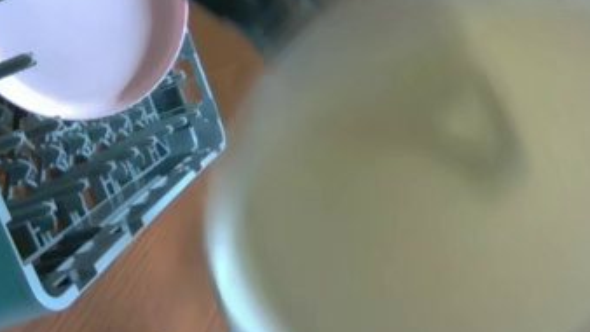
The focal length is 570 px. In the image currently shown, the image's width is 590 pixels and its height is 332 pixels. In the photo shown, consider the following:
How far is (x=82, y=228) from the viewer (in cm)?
53.0

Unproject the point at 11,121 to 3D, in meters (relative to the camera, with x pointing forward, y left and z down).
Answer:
(0.475, 0.245, -0.038)

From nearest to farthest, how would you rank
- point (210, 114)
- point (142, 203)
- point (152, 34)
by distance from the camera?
point (152, 34)
point (142, 203)
point (210, 114)

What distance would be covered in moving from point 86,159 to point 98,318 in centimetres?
16.5

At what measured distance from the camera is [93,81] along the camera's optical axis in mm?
474

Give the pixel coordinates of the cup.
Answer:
(456, 166)

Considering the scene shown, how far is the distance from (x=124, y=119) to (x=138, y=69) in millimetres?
196

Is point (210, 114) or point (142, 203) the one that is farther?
point (210, 114)

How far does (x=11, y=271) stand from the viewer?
1.117 feet

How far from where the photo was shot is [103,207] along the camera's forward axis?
58.5 centimetres

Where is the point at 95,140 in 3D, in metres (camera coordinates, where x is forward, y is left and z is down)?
(0.602, 0.216, -0.027)

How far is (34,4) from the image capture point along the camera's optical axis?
1.502 ft

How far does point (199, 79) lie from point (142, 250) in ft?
0.82

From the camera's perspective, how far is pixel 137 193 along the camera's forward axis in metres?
0.61

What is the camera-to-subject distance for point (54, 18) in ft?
1.52

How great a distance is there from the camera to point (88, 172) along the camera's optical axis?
1.854ft

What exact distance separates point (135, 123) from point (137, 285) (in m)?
0.20

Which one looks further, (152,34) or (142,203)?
(142,203)
